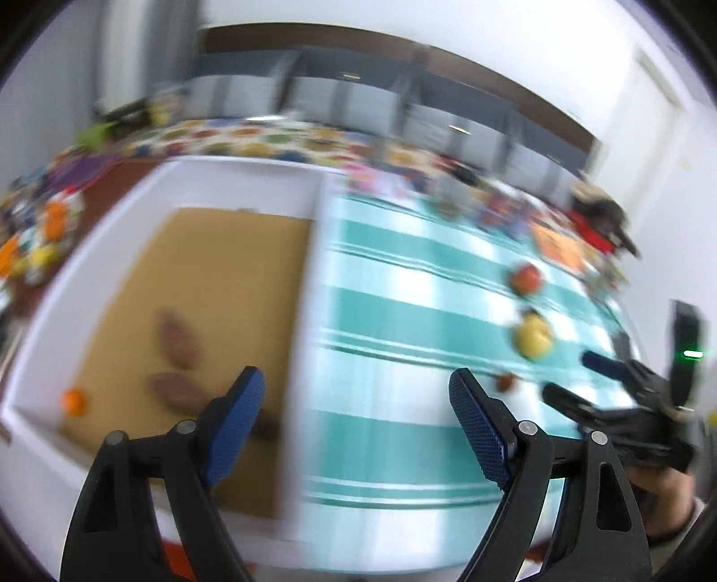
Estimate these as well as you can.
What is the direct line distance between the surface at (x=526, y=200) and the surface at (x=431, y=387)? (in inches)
20.6 inches
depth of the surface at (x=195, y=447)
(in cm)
6.3 centimetres
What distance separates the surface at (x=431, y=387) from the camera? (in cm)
31.3 centimetres
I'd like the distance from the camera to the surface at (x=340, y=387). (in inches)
11.5 inches
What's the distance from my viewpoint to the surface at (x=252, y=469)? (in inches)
8.2 inches
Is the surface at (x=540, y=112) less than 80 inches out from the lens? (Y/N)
Y
